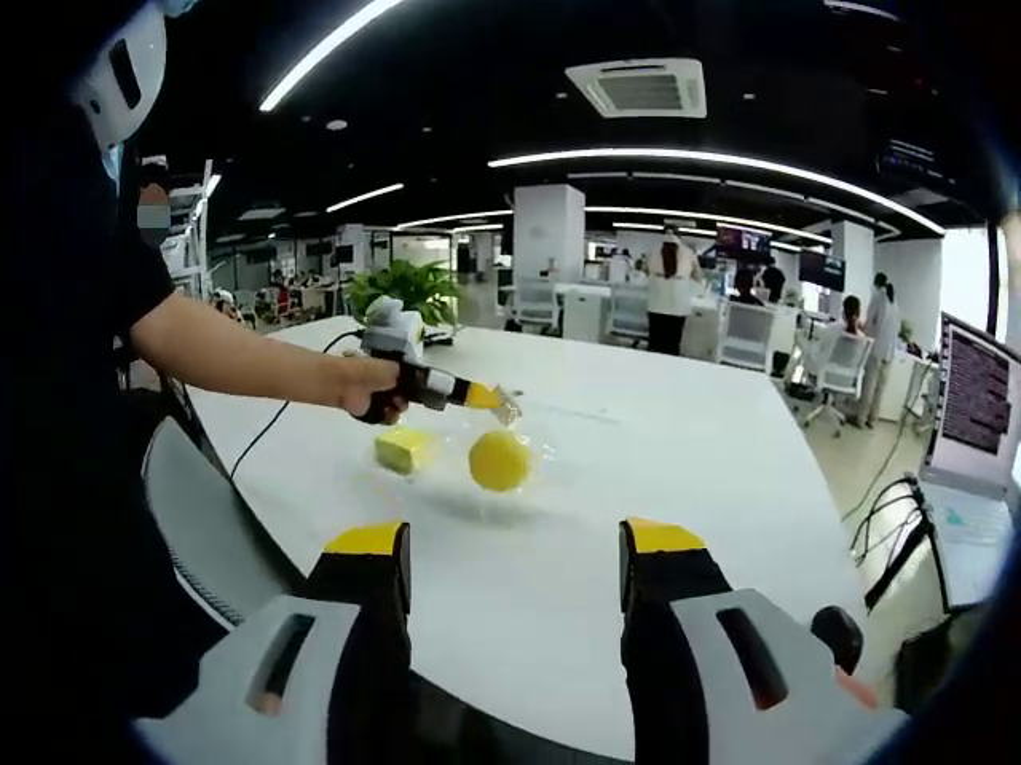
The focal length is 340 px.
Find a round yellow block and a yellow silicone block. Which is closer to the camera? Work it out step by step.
Round yellow block: pixel (498, 458), depth ≈ 38.1 cm
Yellow silicone block: pixel (406, 450), depth ≈ 48.3 cm
Depths: 38.1 < 48.3
Answer: round yellow block
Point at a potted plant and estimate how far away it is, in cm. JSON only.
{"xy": [426, 287], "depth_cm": 95.9}
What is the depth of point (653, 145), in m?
3.05
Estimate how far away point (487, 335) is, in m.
1.39
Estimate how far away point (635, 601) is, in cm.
6.4
